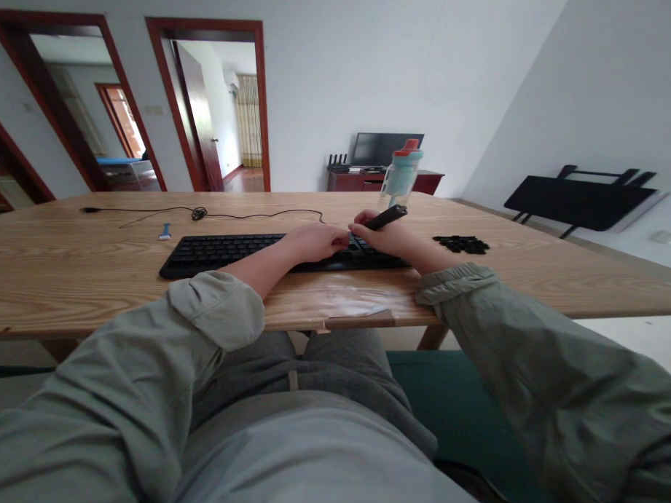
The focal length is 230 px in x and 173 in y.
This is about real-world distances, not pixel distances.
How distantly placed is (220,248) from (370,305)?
0.903ft

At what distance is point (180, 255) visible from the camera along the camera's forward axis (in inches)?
13.47

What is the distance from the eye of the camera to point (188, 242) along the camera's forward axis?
1.238ft

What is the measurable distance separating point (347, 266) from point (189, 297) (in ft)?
0.851

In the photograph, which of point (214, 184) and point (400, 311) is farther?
point (214, 184)

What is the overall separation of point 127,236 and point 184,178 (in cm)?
247.4

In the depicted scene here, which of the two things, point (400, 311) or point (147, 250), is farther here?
point (147, 250)

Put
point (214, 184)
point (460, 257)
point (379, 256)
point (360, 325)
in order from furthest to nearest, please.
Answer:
point (214, 184) > point (460, 257) > point (379, 256) > point (360, 325)

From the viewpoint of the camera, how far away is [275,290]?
32.0 cm

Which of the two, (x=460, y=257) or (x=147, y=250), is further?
(x=460, y=257)

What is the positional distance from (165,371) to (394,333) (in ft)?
2.775

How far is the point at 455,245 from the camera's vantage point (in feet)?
1.671

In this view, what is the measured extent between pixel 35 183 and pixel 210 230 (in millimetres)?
2764

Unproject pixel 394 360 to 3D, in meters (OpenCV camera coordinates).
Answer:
(0.155, 0.391, 0.666)

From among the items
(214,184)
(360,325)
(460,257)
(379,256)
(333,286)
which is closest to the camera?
(360,325)

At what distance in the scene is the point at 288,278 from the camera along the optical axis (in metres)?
0.354

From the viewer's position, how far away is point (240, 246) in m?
0.387

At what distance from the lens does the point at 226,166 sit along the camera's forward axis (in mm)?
4024

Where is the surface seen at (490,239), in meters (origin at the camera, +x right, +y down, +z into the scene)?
(0.326, -0.034, 0.558)

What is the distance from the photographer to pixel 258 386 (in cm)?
37.3

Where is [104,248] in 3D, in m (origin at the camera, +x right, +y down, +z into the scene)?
(-0.443, -0.007, 0.359)

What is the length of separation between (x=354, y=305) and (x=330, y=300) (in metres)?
0.032

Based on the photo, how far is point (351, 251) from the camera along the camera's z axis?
419 mm
